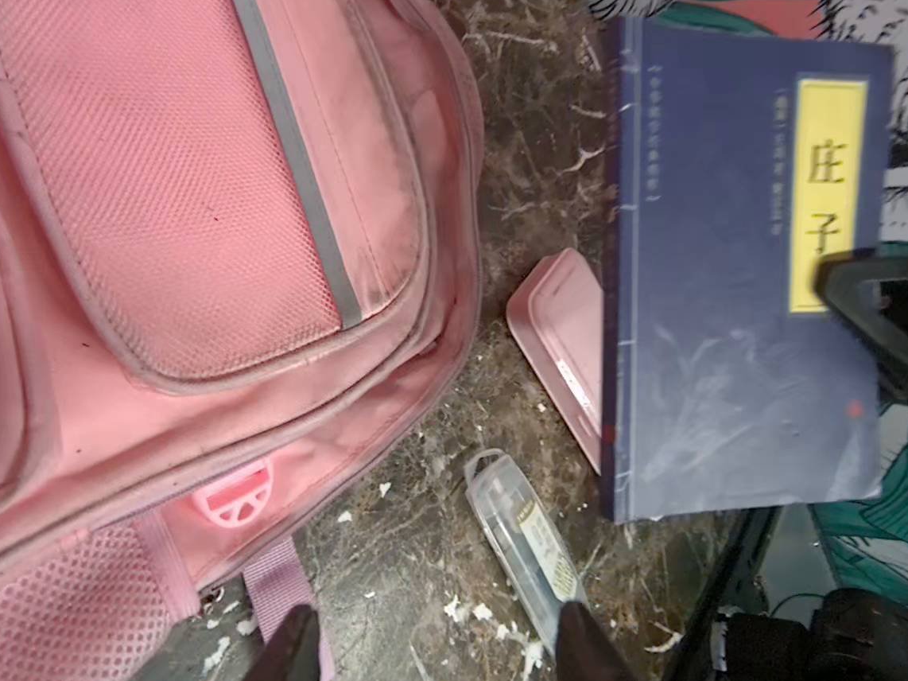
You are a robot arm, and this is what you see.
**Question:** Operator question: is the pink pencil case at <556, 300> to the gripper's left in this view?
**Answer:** No.

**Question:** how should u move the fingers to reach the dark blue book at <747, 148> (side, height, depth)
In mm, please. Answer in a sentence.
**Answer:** Shift 132 mm to the right, 50 mm up and 164 mm forward.

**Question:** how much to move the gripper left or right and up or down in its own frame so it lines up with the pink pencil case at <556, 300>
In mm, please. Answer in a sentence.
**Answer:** The sideways and vertical offset from the gripper's axis to the pink pencil case at <556, 300> is 94 mm to the right and 72 mm down.

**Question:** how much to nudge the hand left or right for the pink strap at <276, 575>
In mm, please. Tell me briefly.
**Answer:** Should be 71 mm to the left.

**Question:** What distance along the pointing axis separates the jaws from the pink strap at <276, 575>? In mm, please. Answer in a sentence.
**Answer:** It's 113 mm.

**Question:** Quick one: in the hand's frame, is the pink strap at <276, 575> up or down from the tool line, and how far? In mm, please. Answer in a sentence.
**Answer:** The up/down offset of the pink strap at <276, 575> from the tool axis, in the gripper's frame, is 120 mm down.

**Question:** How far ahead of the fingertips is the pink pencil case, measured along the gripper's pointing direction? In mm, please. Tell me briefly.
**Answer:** About 294 mm, forward only.

